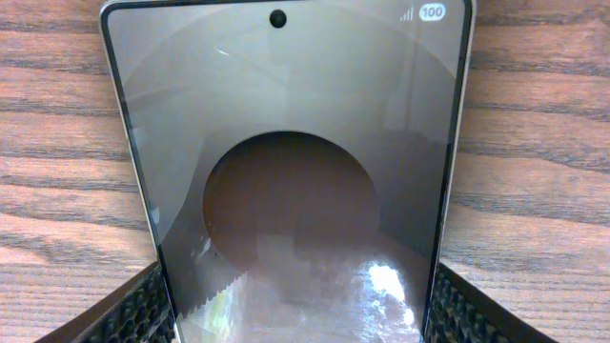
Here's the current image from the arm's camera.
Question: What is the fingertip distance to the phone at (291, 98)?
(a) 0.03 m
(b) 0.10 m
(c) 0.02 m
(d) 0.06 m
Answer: d

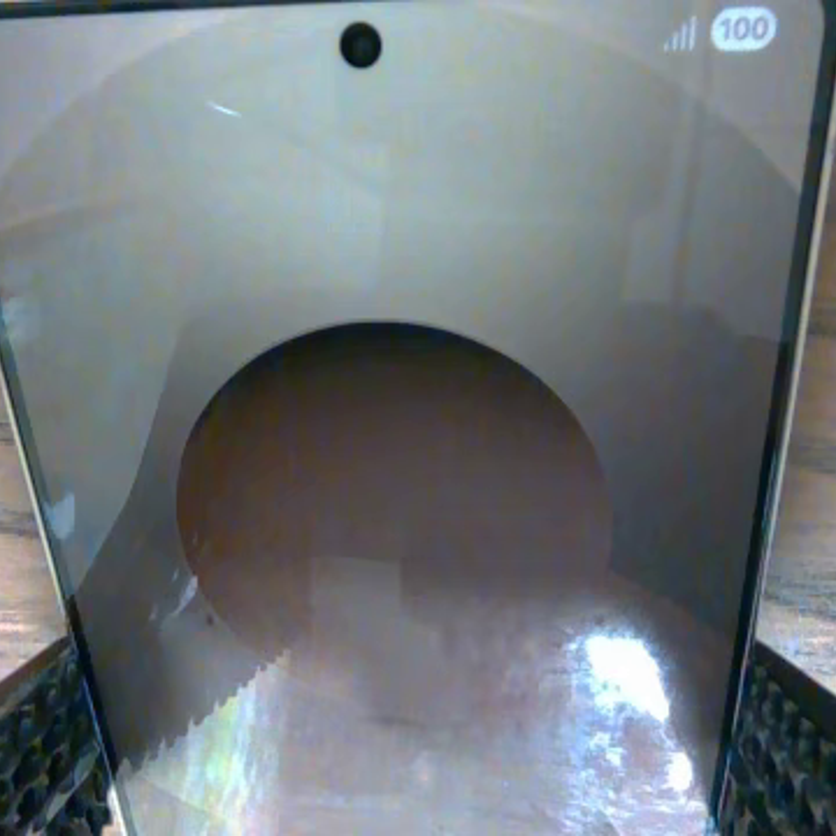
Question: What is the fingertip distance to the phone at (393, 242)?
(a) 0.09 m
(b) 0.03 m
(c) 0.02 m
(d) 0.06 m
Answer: d

